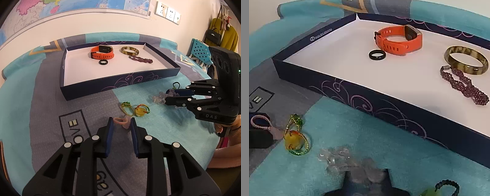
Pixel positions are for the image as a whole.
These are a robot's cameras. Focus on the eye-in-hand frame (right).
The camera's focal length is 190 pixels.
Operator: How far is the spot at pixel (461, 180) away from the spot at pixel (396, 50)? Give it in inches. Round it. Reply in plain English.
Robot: distance from the spot at pixel (461, 180) to the spot at pixel (396, 50) is roughly 7 inches
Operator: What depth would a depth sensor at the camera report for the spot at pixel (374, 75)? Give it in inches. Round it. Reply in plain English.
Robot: The spot at pixel (374, 75) appears at a camera distance of 8 inches.
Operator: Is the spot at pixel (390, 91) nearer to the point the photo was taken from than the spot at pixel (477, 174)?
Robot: no
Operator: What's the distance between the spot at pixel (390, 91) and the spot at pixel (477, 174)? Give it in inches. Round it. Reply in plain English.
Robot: The spot at pixel (390, 91) and the spot at pixel (477, 174) sit about 4 inches from each other.
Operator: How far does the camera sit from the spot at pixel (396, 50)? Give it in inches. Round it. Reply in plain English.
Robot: The spot at pixel (396, 50) is at a depth of 9 inches.
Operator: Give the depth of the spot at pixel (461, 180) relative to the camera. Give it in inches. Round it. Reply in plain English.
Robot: The image puts the spot at pixel (461, 180) at a depth of 5 inches.
